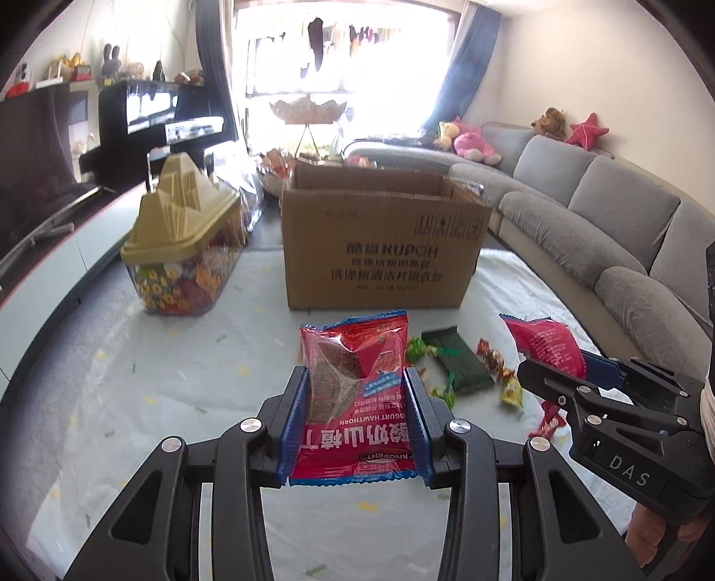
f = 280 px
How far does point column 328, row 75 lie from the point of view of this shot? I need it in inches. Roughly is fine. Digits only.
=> 124
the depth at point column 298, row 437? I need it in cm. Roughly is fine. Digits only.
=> 9
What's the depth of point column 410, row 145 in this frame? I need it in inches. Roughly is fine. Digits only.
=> 77
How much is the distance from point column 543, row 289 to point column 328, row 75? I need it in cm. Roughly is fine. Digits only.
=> 424
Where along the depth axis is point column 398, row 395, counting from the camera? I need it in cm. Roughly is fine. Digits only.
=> 11
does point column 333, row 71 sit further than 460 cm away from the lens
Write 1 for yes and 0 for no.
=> 0
